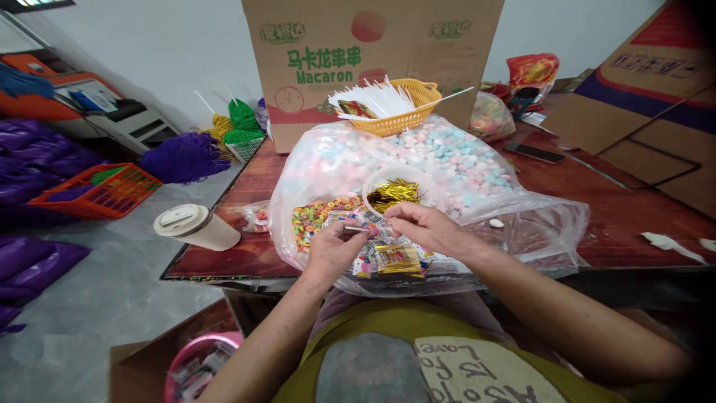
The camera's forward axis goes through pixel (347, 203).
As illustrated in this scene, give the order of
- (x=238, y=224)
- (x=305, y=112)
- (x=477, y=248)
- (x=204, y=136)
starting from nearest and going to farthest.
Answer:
(x=477, y=248) < (x=238, y=224) < (x=305, y=112) < (x=204, y=136)

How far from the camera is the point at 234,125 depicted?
1.610 m

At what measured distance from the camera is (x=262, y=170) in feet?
2.131

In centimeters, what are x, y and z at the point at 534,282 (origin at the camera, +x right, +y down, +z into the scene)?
(19.0, 10.7, 17.8)

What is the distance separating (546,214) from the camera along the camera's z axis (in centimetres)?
38.9

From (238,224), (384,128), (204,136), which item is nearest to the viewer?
(384,128)

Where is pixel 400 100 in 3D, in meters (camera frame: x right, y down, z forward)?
(0.144, -0.371, 0.476)

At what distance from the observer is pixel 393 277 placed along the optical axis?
33.6 cm

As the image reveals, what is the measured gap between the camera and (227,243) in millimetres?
391

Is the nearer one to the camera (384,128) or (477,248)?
(477,248)

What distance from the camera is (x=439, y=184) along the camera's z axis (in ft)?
1.441

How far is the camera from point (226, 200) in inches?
21.62

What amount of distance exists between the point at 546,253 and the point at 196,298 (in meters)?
1.546

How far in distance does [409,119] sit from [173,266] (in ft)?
2.379

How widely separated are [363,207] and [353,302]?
278mm

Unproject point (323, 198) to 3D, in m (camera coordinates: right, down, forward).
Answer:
(-0.063, -0.015, 0.449)

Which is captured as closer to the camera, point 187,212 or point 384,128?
point 187,212

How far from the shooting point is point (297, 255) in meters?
0.287

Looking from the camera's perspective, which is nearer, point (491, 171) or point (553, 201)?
point (553, 201)

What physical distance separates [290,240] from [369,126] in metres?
0.383

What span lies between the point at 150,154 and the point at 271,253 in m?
2.241

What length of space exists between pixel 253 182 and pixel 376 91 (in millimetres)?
520

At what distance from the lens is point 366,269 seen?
346mm
